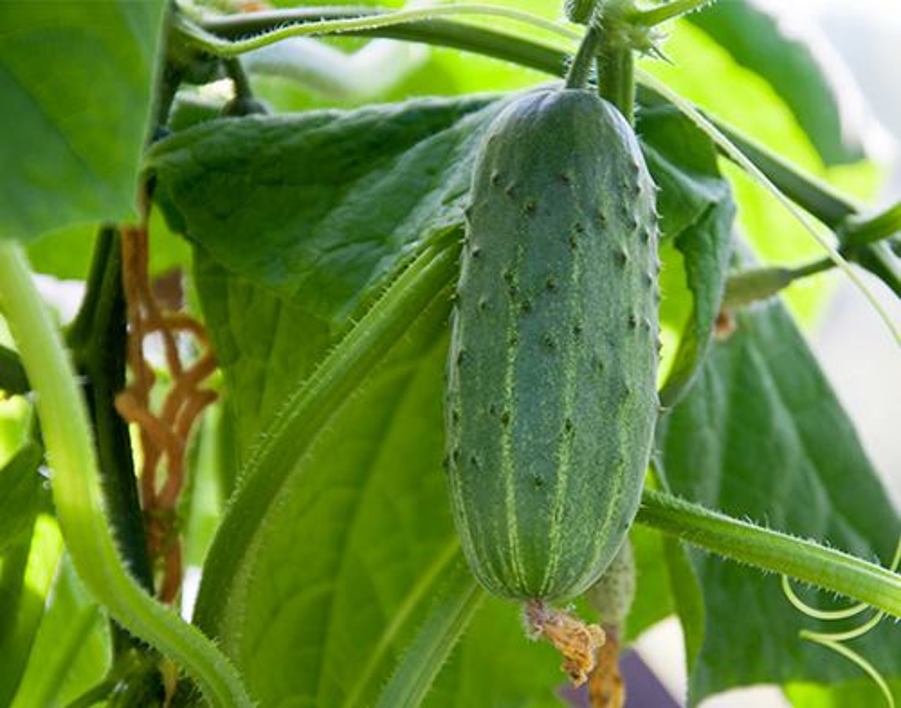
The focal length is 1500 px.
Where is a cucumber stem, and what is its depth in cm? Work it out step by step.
Location: (617, 74)
Opposite edges: (611, 33), (629, 123)
Size in pixels = sqrt((629 - 611)^2 + (123 - 33)^2) = 92 px
Actual size ≈ 2.0 cm
Distance from the camera = focal length * actual size / size in pixels = 1500 * 2.0 / 92 = 32.6 cm
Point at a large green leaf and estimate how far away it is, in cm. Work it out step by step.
Location: (323, 193)
Opposite edges: (168, 215), (471, 168)
Size in pixels = sqrt((471 - 168)^2 + (215 - 168)^2) = 307 px
Actual size ≈ 7.4 cm
Distance from the camera = focal length * actual size / size in pixels = 1500 * 7.4 / 307 = 36.2 cm
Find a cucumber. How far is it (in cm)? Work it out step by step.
Location: (554, 348)
Opposite edges: (536, 597), (568, 89)
Size in pixels = sqrt((568 - 536)^2 + (597 - 89)^2) = 509 px
Actual size ≈ 10.3 cm
Distance from the camera = focal length * actual size / size in pixels = 1500 * 10.3 / 509 = 30.4 cm
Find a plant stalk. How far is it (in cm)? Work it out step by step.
Location: (100, 397)
Opposite edges: (100, 231), (132, 645)
Size in pixels = sqrt((132 - 100)^2 + (645 - 231)^2) = 415 px
Actual size ≈ 10.5 cm
Distance from the camera = focal length * actual size / size in pixels = 1500 * 10.5 / 415 = 38.0 cm
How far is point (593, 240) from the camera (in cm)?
30.7
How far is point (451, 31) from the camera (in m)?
0.380
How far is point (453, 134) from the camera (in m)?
0.372
